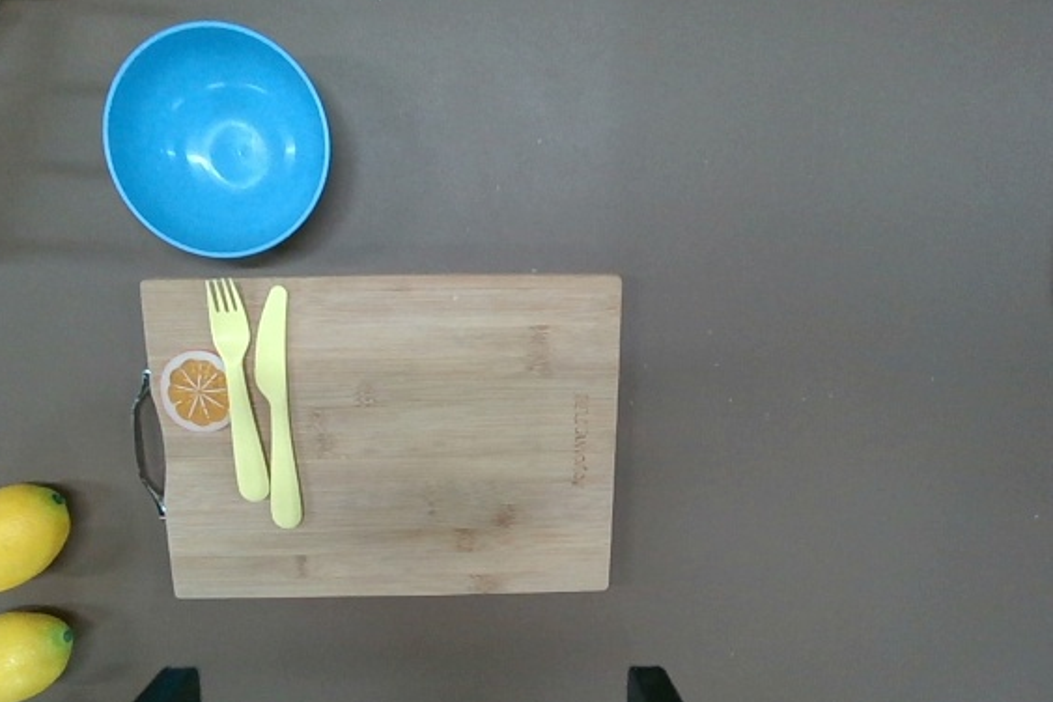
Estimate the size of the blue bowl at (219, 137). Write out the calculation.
Actual span ≈ 13.6 cm
Edge pixels: (130, 54), (302, 225)
Span in pixels = √((302 − 130)² + (225 − 54)²) = 243 px
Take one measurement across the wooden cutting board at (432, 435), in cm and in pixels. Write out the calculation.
Actual span ≈ 32.1 cm
Edge pixels: (163, 438), (615, 433)
Span in pixels = √((615 − 163)² + (438 − 433)²) = 452 px
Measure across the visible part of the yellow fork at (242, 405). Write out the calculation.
Actual span ≈ 15.8 cm
Edge pixels: (221, 278), (258, 501)
Span in pixels = √((258 − 221)² + (501 − 278)²) = 226 px
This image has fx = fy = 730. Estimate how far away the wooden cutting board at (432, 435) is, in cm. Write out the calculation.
Distance = focal length × actual span ÷ span in pixels = 730 × 32.1 ÷ 452 = 51.8 cm
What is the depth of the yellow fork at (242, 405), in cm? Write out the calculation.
Distance = focal length × actual span ÷ span in pixels = 730 × 15.8 ÷ 226 = 51.0 cm
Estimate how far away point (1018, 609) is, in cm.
57.9
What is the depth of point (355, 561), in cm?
53.7
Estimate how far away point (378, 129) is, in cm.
48.0
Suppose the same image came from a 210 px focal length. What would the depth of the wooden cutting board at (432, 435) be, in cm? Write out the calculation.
Distance = focal length × actual span ÷ span in pixels = 210 × 32.1 ÷ 452 = 14.9 cm
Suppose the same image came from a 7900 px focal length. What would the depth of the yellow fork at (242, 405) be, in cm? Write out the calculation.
Distance = focal length × actual span ÷ span in pixels = 7900 × 15.8 ÷ 226 = 552.3 cm
